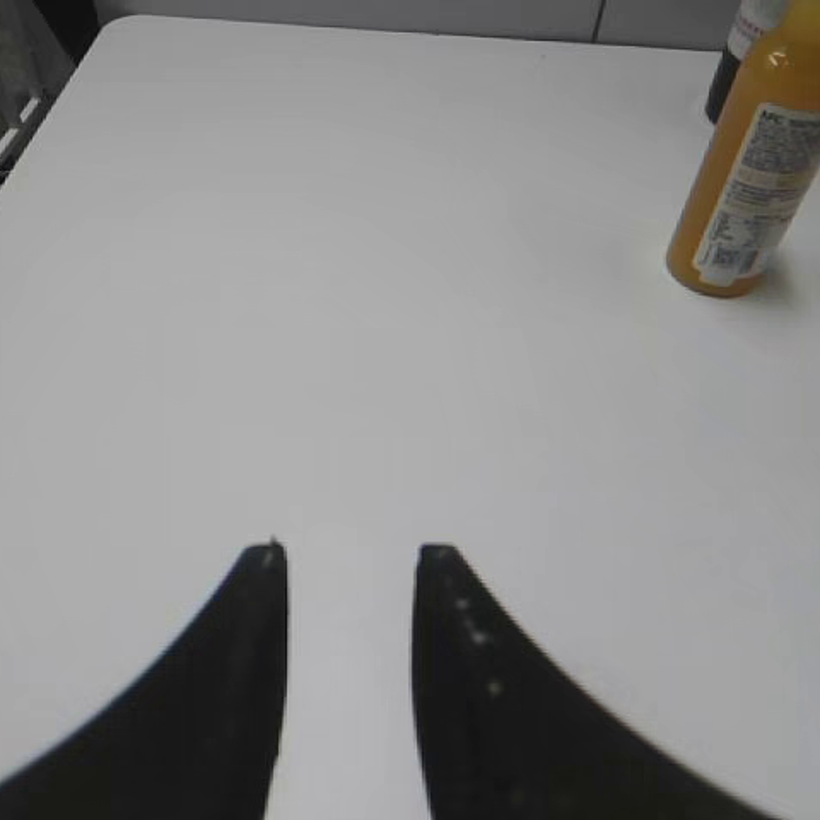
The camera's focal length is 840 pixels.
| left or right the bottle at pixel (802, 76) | right |
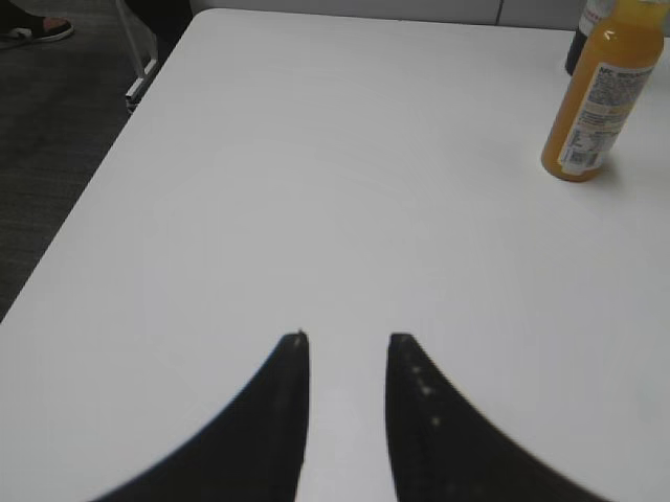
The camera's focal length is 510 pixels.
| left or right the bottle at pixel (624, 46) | right |
